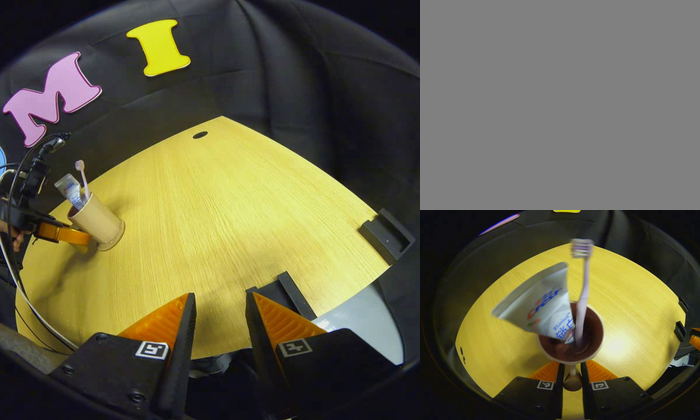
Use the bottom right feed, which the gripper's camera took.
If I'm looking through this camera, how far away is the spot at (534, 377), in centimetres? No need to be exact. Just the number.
8
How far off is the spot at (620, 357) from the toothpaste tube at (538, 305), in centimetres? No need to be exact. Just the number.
21
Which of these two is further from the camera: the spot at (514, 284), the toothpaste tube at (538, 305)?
spot at (514, 284)
